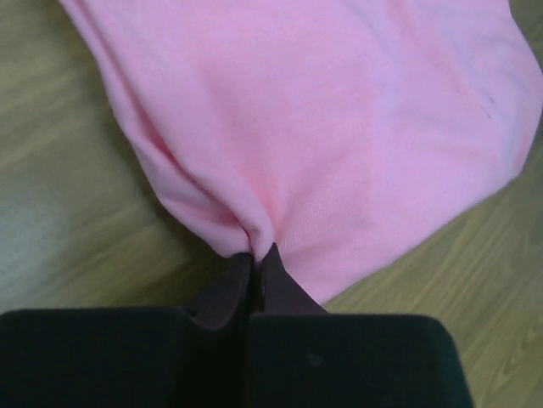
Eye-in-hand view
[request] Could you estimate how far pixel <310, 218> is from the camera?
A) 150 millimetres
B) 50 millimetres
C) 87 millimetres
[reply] A
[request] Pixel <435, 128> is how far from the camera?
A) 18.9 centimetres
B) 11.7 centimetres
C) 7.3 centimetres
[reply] A
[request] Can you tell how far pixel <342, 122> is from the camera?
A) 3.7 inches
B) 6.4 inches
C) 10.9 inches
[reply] B
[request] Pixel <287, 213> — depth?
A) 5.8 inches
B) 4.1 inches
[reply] A
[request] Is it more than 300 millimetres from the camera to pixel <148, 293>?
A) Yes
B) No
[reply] B
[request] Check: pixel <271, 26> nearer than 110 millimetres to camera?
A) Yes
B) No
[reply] B
